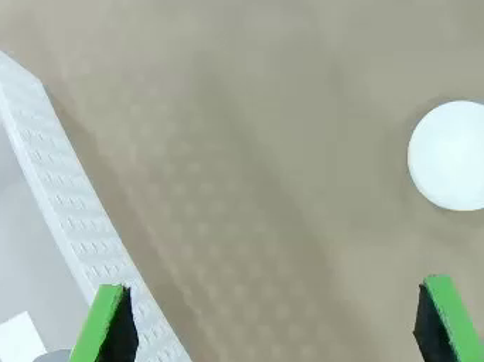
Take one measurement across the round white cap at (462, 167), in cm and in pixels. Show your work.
Physical size ≈ 5.4 cm
Opposite edges: (462, 101), (462, 211)
Size in the image = 211 - 101 = 110 px
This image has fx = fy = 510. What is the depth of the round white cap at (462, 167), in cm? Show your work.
Distance from the camera = focal length * physical size / size in the image = 510 * 5.4 / 110 = 25.0 cm
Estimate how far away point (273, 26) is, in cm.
26.6
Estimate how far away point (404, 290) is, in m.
0.24
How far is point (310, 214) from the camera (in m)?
0.25
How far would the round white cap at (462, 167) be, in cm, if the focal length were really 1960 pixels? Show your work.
Distance from the camera = focal length * physical size / size in the image = 1960 * 5.4 / 110 = 96.2 cm
